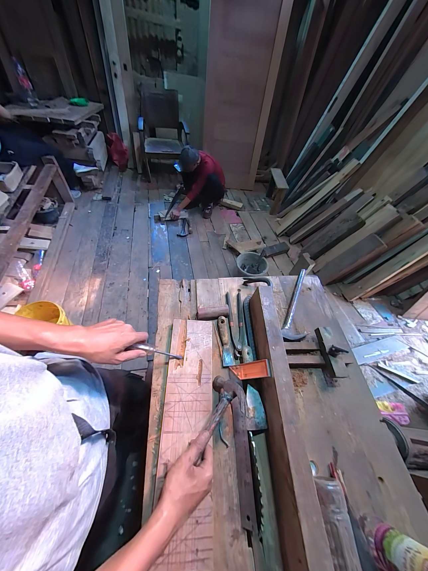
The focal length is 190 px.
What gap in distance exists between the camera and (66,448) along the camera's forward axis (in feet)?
0.910

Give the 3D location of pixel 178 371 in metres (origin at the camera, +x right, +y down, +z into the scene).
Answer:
(-0.095, 0.231, 0.505)

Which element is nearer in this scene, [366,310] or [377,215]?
[377,215]

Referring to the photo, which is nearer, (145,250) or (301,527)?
(301,527)

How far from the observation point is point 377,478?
1.464ft

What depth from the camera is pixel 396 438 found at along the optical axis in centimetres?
50.9

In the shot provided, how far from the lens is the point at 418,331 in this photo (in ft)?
5.159

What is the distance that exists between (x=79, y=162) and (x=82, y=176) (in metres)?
0.137

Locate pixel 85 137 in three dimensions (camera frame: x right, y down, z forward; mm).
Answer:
(-1361, -1568, 1983)

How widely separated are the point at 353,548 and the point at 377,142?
2.413 meters

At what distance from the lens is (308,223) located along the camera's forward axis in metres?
2.047

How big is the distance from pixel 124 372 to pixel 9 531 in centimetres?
51.0

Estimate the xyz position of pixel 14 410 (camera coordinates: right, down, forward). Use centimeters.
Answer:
(-24.6, 15.5, 23.1)

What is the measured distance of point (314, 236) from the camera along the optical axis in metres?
2.005

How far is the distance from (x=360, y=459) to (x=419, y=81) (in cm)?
244.7

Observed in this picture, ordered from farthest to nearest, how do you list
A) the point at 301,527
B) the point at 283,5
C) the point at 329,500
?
the point at 283,5
the point at 329,500
the point at 301,527

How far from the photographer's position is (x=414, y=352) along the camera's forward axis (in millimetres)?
1452

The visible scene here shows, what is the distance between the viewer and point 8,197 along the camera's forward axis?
4.117ft

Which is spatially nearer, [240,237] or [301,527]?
[301,527]

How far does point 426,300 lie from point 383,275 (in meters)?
0.366

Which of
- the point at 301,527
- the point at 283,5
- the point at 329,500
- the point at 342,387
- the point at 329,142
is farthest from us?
the point at 329,142

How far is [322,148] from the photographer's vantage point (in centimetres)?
200.4

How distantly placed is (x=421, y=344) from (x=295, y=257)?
1.211 m
